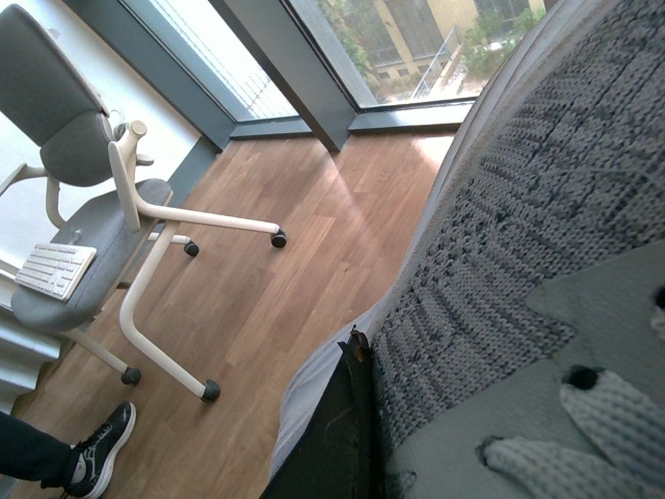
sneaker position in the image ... (520, 261)
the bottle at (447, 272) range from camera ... not in view
